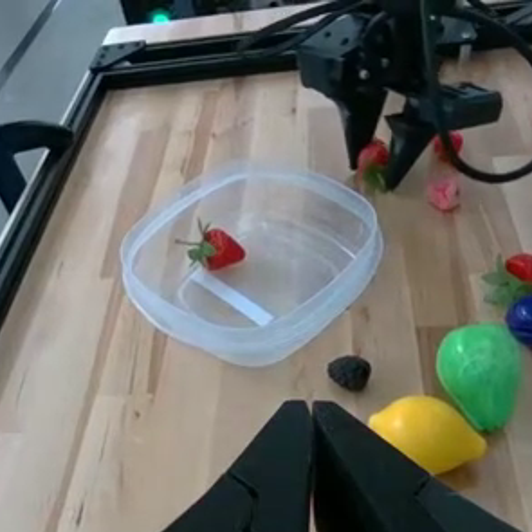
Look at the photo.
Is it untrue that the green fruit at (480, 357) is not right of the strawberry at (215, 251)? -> Yes
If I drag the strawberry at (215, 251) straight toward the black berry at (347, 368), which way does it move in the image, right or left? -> Right
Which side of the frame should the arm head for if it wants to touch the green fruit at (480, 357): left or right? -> Right
